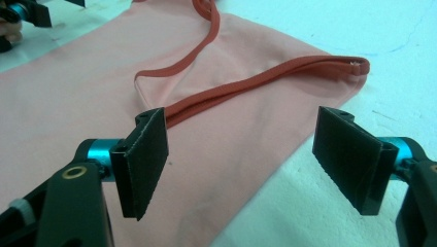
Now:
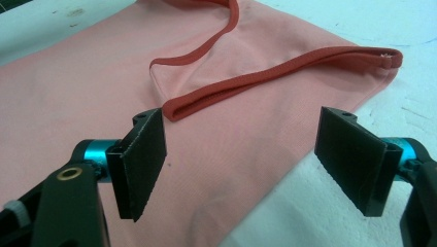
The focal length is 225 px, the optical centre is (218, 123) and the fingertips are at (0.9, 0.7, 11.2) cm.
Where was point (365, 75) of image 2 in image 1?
[339, 82]
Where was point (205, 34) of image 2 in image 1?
[188, 46]
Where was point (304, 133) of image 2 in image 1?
[285, 138]
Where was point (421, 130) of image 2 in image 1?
[389, 131]
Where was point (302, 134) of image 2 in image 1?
[283, 139]
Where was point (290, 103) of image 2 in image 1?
[270, 110]
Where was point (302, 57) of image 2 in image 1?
[280, 66]
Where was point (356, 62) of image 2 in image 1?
[329, 70]
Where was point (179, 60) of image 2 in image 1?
[164, 71]
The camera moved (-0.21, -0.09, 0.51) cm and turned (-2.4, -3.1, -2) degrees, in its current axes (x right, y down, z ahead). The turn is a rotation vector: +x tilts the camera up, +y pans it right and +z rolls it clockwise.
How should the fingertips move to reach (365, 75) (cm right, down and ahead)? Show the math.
Match in image 1: (339, 82)
Lens distortion: small
Corrected for the turn = (339, 82) rotated by (2.4, 3.1, 2) degrees = (358, 75)
Parallax in x = 358 - 365 = -7 px, too small to triangulate
Estimated depth ≈ 15.6 cm
Right of the camera = (x - centre x) × depth / focal length = (365 - 218) × 15.6 / 225 = 10.2 cm
Down from the camera = (y - centre y) × depth / focal length = (75 - 123) × 15.6 / 225 = -3.3 cm
Offset = (right, down, depth) - fingertips = (10.2, -3.3, 15.6) - (0.9, 0.7, 11.2) = (9.3, -4.0, 4.4) cm
Between the fingers? no
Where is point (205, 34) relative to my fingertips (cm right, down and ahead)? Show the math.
Match in image 1: (188, 46)
Lens distortion: small
Corrected for the turn = (188, 46) rotated by (2.4, 3.1, 2) degrees = (203, 35)
Parallax in x = 203 - 205 = -2 px, too small to triangulate
Estimated depth ≈ 23.4 cm
Right of the camera = (x - centre x) × depth / focal length = (205 - 218) × 23.4 / 225 = -1.4 cm
Down from the camera = (y - centre y) × depth / focal length = (34 - 123) × 23.4 / 225 = -9.3 cm
Offset = (right, down, depth) - fingertips = (-1.4, -9.3, 23.4) - (0.9, 0.7, 11.2) = (-2.3, -10.0, 12.2) cm
Between the fingers? no
